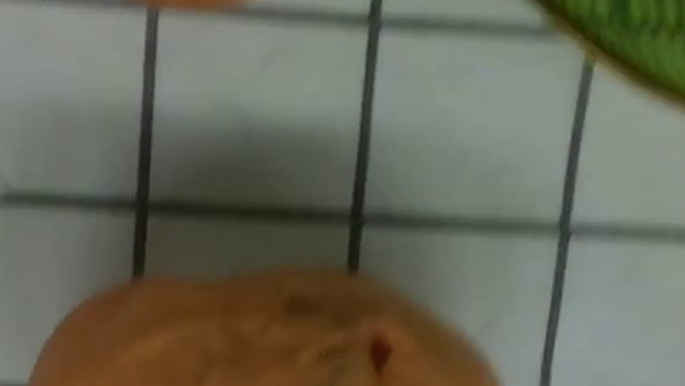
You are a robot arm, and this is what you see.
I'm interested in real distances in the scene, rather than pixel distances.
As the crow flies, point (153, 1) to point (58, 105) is 2.9 cm.
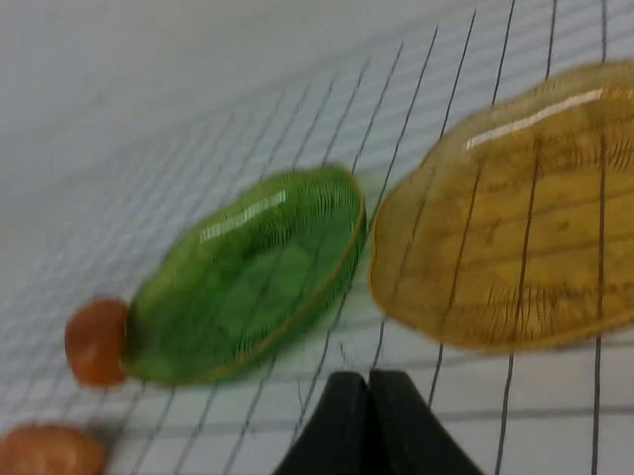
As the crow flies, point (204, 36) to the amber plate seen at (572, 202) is 62.1 cm.
